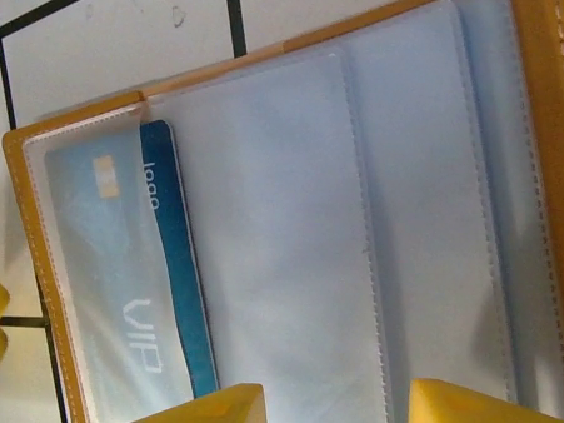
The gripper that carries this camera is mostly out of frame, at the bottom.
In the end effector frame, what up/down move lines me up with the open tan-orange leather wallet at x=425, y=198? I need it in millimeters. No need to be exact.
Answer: up 36
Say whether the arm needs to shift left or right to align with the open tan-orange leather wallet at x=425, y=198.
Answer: right
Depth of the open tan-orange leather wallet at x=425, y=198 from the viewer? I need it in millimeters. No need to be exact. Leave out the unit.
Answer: 92
